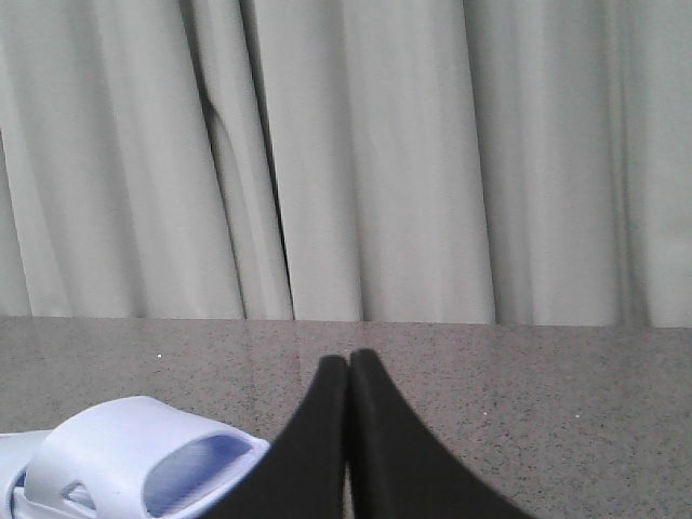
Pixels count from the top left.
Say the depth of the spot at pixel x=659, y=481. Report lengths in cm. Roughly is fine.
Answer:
36 cm.
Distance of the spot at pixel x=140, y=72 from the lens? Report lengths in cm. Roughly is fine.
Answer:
71 cm.
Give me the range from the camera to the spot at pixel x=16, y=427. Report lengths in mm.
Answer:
515 mm.
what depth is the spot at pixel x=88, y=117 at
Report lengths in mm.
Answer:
755 mm.
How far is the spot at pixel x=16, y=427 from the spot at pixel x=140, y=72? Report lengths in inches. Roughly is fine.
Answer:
18 in.
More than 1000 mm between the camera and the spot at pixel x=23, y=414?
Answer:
Nope.
